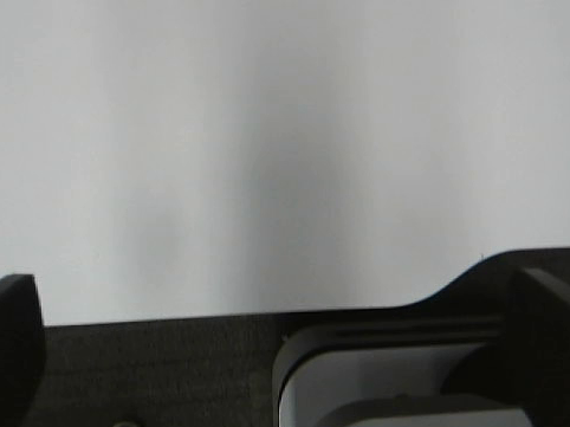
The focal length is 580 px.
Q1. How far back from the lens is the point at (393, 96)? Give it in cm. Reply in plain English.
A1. 27.3 cm.

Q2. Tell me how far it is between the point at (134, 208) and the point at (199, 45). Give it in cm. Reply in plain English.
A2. Around 8.1 cm, point to point.

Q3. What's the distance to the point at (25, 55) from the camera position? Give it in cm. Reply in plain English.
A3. 25.9 cm, roughly.

